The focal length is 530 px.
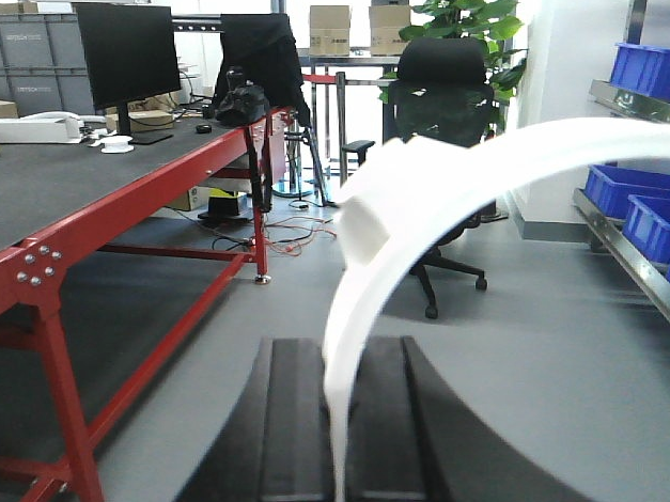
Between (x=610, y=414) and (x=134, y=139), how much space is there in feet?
5.938

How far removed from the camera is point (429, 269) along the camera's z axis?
2567mm

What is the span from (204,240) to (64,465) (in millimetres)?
1663

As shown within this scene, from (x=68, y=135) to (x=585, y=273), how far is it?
2.238 metres

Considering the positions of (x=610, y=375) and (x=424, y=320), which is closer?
(x=610, y=375)

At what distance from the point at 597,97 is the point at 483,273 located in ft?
2.960

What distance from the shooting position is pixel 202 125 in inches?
78.39

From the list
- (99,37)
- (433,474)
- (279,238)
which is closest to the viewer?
(433,474)

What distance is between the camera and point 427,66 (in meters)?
2.112

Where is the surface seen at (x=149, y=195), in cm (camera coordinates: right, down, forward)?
(-49.4, -14.7, 140.7)

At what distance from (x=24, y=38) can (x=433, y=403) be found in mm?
2492

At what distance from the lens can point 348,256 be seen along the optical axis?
10.7cm

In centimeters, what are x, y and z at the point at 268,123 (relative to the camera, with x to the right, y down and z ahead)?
(-27.4, -53.1, 217.8)

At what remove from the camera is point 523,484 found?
6.5 cm

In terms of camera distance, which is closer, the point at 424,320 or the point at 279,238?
the point at 424,320

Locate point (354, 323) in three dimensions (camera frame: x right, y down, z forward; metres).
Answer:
(0.003, 0.012, 0.088)

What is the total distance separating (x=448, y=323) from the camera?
84.54 inches

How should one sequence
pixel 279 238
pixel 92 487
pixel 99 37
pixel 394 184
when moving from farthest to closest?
pixel 279 238, pixel 99 37, pixel 92 487, pixel 394 184

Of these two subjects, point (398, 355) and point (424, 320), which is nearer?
point (398, 355)

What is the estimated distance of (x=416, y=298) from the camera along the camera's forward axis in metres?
2.340

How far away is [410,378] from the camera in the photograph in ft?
0.307

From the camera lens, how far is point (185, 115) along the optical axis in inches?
89.28

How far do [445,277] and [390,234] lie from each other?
2462 millimetres
